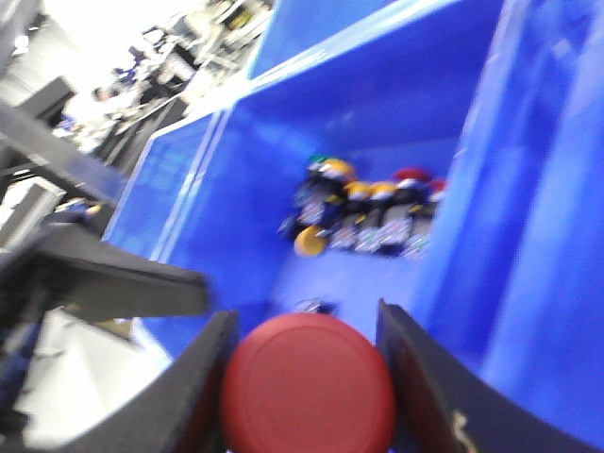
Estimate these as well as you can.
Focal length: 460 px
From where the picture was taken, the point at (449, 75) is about 36.4cm away.
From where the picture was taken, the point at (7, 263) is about 20.4cm away.
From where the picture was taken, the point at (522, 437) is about 6.3cm away.
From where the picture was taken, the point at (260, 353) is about 9.6cm away.
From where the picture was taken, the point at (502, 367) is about 16.5cm away.
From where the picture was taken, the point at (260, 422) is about 8.8cm away.
